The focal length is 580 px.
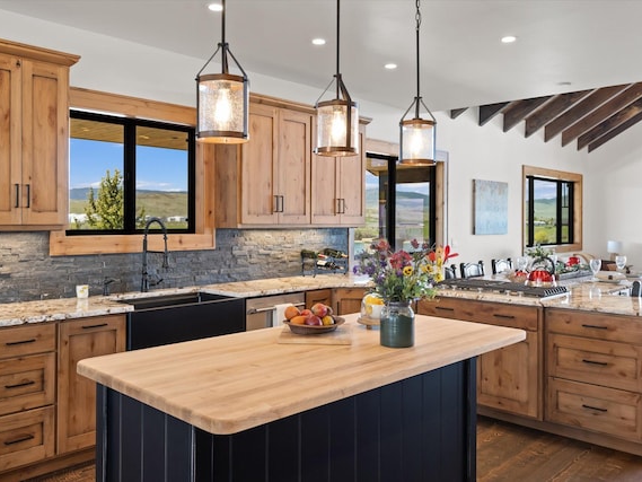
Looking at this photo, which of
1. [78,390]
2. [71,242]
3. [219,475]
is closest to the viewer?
[219,475]

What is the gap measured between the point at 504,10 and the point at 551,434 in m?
2.79

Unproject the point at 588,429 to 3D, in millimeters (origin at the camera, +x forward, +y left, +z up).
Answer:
(3698, -1691, -1192)

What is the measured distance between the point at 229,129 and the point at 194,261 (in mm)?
2835

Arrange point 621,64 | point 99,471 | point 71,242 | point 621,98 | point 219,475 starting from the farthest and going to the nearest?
point 621,98 > point 621,64 > point 71,242 > point 99,471 > point 219,475

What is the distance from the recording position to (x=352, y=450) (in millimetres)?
2202

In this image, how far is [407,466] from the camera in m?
2.45

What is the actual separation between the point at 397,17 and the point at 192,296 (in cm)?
246

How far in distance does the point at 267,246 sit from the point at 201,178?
926mm

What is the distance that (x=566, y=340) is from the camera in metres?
3.76

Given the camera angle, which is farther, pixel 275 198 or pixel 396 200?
pixel 396 200

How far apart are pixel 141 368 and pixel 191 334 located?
72.2 inches

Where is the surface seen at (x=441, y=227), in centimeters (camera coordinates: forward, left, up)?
(745, -154, 17)

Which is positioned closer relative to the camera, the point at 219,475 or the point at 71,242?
the point at 219,475

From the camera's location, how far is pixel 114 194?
4.36m

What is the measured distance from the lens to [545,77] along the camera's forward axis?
5268 millimetres

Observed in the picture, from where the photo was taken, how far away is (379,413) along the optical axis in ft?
7.60

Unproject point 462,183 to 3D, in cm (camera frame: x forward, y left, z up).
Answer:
(776, -187, 76)

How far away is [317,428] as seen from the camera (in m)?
2.09

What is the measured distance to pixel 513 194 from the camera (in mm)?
8827

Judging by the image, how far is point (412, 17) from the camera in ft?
12.2

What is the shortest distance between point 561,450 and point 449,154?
14.9 ft
